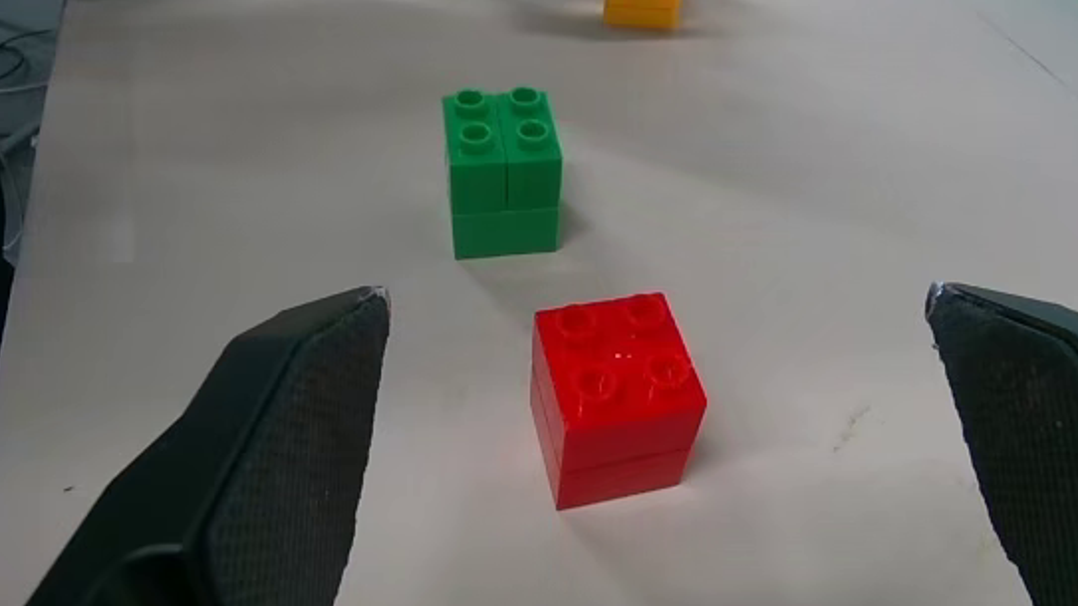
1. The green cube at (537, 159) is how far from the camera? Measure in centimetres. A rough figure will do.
I'd say 21 centimetres.
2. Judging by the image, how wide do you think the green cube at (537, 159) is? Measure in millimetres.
I'd say 15 millimetres.
